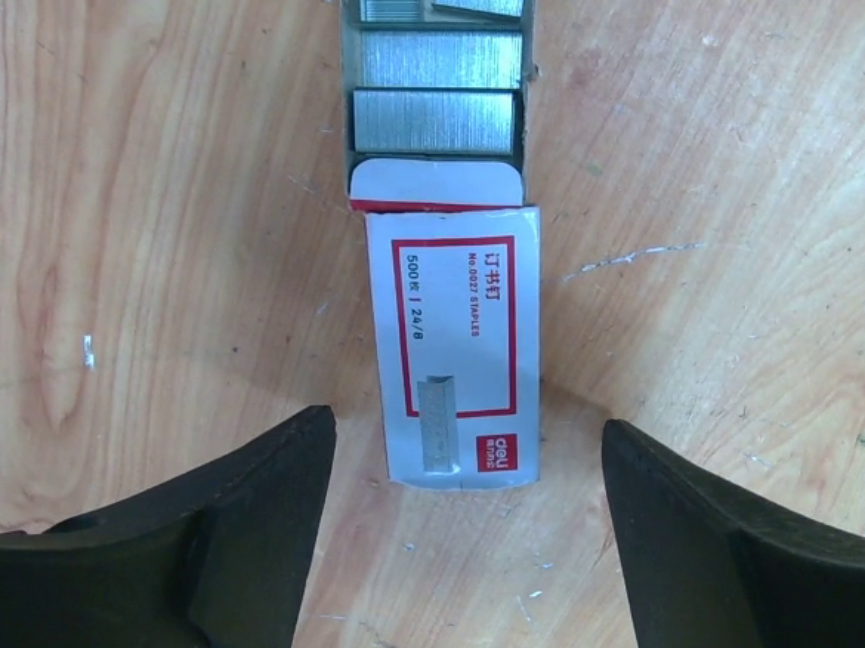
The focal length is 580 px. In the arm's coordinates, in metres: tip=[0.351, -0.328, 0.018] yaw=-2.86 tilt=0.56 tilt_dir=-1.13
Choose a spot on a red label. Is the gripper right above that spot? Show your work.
Red label: pixel (499, 447)
Spot straight below the gripper: (464, 424)
Offset right in the picture ≈ 0.010 m
Offset up in the picture ≈ -0.002 m
Picture right, in the arm's axes = (cos(yaw), sin(yaw)) = (cos(-2.86), sin(-2.86)) = (-0.961, -0.278)
Picture up, in the arm's axes = (-sin(yaw), cos(yaw)) = (0.278, -0.961)
Move = offset right * picture right + offset up * picture up = 0.010 * (-0.961, -0.278) + (-0.002) * (0.278, -0.961) = (-0.010, -0.001) m
New position = tip + move = (0.351, -0.328) + (-0.010, -0.001) = (0.341, -0.329) m
Length of the move = sqrt((-0.010)^2 + (-0.001)^2) = 0.010 m
Lined up (within 0.02 m)? 0.010 < 0.02, so yes
